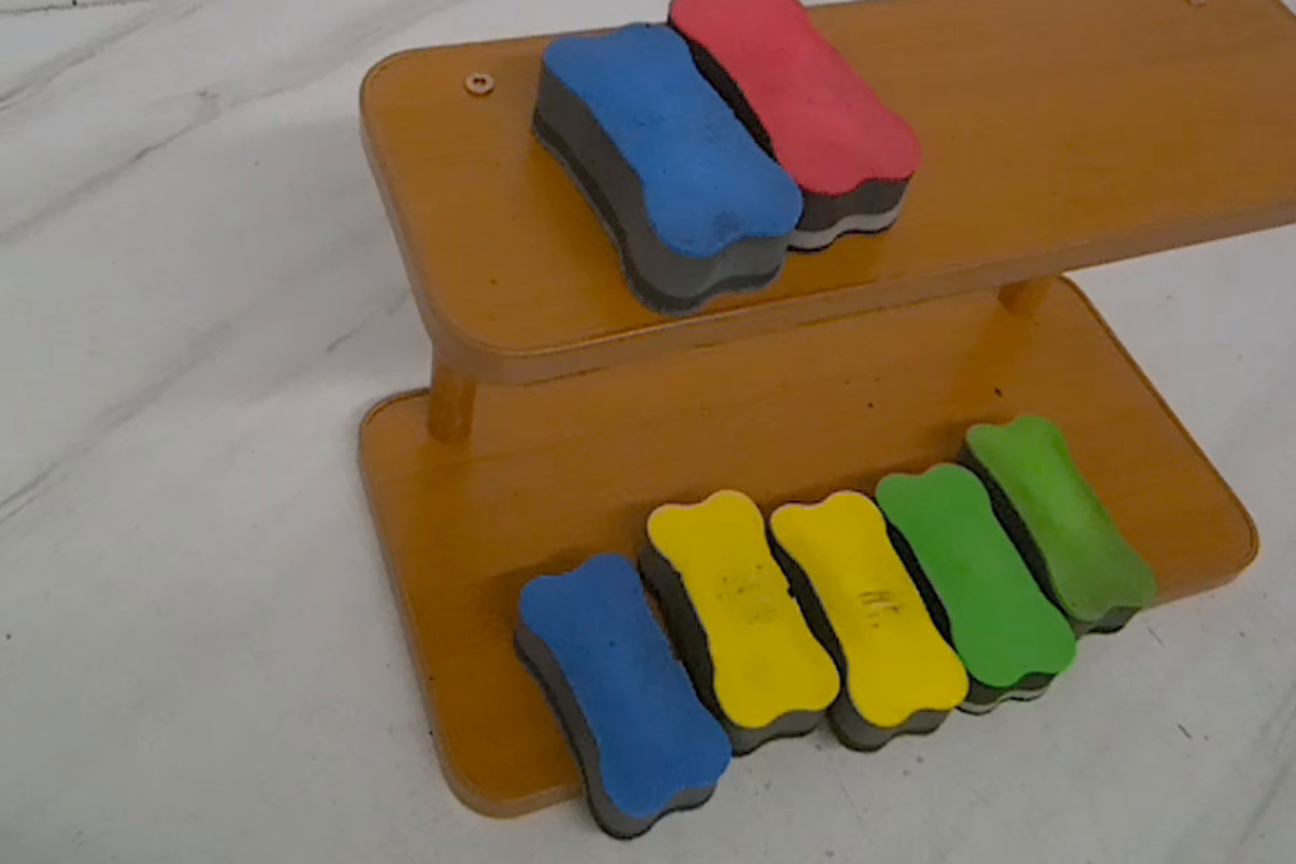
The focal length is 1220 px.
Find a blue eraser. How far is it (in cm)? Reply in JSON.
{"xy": [651, 747], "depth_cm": 32.1}
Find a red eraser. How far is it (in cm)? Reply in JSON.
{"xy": [843, 143], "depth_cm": 27.9}
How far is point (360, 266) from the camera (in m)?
0.45
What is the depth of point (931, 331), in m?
0.46
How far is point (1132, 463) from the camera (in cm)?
43.7
